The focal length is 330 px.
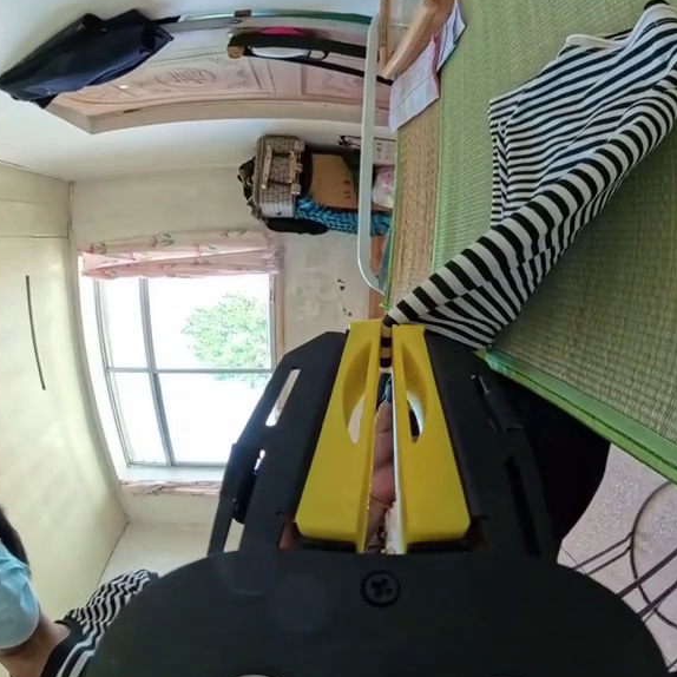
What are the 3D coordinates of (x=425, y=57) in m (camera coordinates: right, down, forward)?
(0.217, -0.795, 0.708)

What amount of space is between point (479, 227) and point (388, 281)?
0.55m

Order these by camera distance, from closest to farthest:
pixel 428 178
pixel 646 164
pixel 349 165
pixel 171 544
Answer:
pixel 646 164, pixel 428 178, pixel 349 165, pixel 171 544

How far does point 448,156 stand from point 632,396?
25.92 inches

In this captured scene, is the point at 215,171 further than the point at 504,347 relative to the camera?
Yes

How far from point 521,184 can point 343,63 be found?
1.31m

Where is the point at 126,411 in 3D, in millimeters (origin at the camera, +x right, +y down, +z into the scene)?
(-2844, 955, 3925)

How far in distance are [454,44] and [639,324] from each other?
30.02 inches

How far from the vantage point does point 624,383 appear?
0.25m

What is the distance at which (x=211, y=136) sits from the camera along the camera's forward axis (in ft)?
7.69

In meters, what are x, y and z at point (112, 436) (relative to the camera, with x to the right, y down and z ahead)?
(-3.083, 1.310, 3.854)

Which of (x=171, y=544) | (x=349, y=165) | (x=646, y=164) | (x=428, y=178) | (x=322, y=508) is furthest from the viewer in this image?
(x=171, y=544)

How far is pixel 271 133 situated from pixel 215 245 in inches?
52.61

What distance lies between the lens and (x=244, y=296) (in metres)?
3.56

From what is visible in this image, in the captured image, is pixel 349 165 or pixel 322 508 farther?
pixel 349 165

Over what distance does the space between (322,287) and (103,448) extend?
3.58 meters

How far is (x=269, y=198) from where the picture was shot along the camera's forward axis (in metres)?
2.51

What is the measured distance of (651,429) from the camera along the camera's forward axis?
0.21 meters

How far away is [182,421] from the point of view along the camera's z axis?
3.94 meters

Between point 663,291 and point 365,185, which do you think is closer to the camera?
point 663,291

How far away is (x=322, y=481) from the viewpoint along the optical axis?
6.9 cm

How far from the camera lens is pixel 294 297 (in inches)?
140.43

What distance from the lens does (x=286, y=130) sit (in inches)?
88.76
